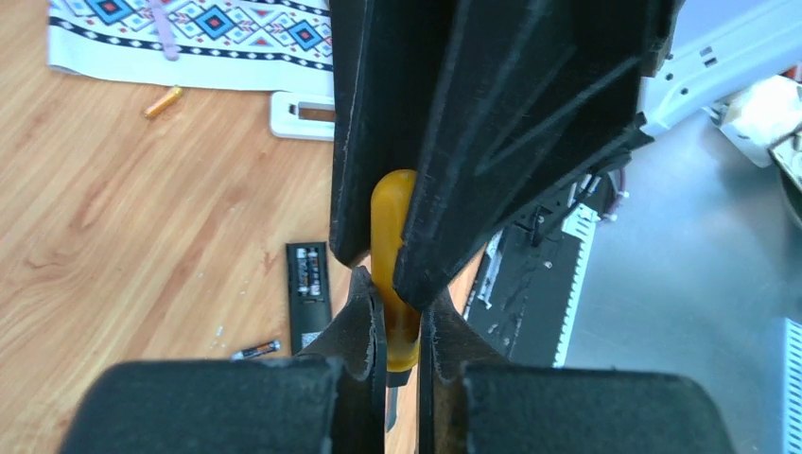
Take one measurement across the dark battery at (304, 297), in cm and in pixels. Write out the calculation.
Physical span ≈ 3.6 cm
Edge pixels: (289, 298), (329, 297)
Span in pixels = √((329 − 289)² + (298 − 297)²) = 40 px
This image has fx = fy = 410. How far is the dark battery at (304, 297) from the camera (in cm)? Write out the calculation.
Distance from the camera = focal length × physical span / span in pixels = 410 × 3.6 / 40 = 36.9 cm
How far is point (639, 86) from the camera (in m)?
0.101
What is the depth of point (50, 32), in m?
0.372
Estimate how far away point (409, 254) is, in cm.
9.5
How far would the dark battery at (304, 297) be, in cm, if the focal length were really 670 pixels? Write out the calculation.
Distance from the camera = focal length × physical span / span in pixels = 670 × 3.6 / 40 = 60.3 cm
